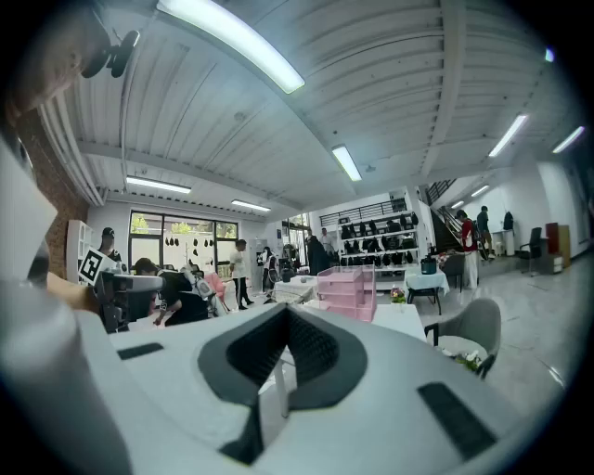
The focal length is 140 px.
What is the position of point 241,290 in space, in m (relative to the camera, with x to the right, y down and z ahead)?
(-1.142, 1.197, 2.930)

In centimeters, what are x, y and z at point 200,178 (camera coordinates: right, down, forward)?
(-171.5, -108.8, 221.2)

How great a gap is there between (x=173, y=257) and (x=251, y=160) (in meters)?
3.487

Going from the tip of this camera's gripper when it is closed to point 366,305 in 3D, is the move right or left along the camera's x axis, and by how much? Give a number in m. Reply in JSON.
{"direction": "right", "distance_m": 0.520}

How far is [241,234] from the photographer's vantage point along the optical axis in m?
4.892

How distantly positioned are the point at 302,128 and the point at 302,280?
6.804 ft

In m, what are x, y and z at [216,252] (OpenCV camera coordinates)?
(-2.561, 0.520, 4.379)

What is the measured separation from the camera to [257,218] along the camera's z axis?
5.390m

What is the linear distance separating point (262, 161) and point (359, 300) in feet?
8.292

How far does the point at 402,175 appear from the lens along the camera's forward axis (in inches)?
114.38

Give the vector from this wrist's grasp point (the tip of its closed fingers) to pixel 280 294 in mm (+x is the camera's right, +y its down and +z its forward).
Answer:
(-174, 799, 1892)

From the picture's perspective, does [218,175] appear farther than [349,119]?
Yes

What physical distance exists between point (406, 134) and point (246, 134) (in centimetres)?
248.7

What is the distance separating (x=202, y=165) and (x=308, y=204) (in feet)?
11.218

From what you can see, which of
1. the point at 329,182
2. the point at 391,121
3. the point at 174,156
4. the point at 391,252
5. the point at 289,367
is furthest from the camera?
the point at 329,182

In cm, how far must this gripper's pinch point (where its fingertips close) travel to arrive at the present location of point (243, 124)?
212.3

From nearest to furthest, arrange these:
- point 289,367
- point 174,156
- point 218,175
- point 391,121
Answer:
point 289,367 < point 391,121 < point 174,156 < point 218,175

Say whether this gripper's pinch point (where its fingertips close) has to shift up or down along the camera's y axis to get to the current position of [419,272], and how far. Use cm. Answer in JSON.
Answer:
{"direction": "down", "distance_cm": 52.3}

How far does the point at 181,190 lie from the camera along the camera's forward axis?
2.142m

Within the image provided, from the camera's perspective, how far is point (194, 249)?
3835mm

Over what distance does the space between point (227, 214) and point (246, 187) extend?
74.60 inches

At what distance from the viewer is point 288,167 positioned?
2.585 metres

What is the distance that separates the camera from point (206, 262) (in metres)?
3.992

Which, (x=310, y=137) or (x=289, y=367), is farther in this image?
(x=310, y=137)

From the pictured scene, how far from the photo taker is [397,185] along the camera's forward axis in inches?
123.77

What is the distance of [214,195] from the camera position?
3.355m

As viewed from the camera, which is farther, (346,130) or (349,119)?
(346,130)
